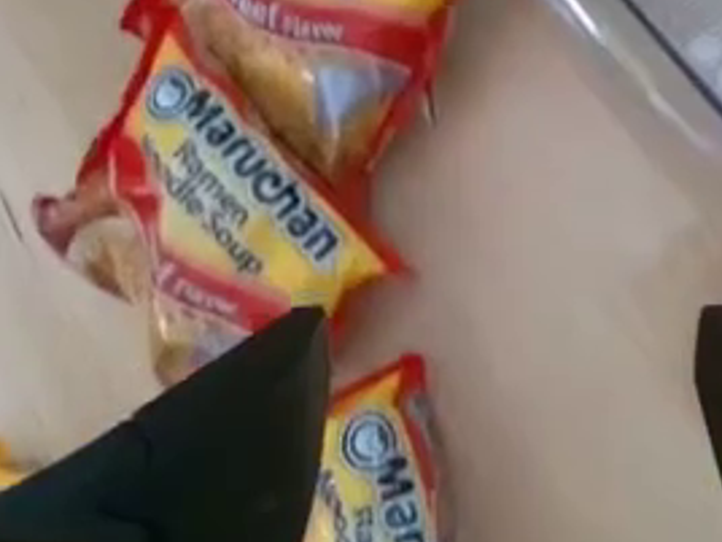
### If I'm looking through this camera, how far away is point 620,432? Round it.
0.31 meters

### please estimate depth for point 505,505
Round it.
0.33 meters

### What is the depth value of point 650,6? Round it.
0.31 meters

